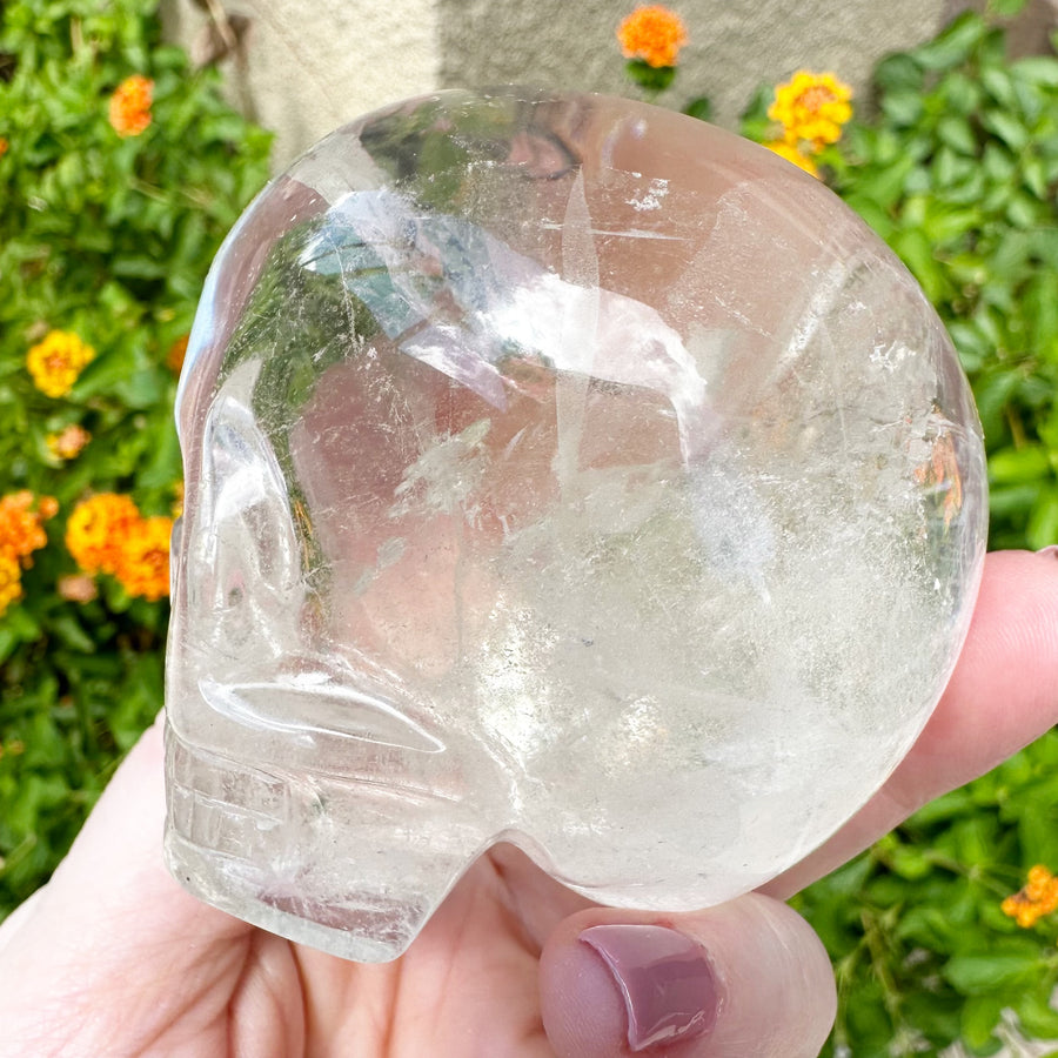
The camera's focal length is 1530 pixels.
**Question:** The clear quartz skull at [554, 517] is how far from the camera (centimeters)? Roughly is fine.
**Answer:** 13

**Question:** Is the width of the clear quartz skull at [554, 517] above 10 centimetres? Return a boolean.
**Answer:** False

